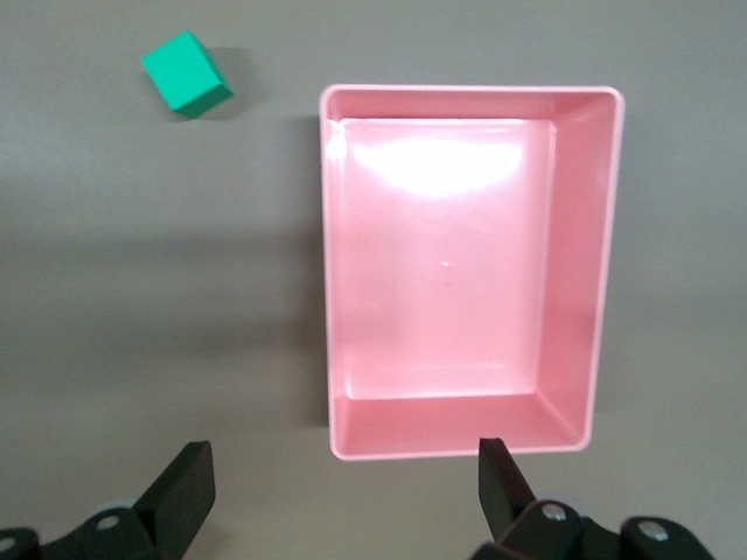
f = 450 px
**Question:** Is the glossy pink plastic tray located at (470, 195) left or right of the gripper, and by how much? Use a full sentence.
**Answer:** The side-to-side move that centers the gripper on the glossy pink plastic tray located at (470, 195) is 4.4in right.

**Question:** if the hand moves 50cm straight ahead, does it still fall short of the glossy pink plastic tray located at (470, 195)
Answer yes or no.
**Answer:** no

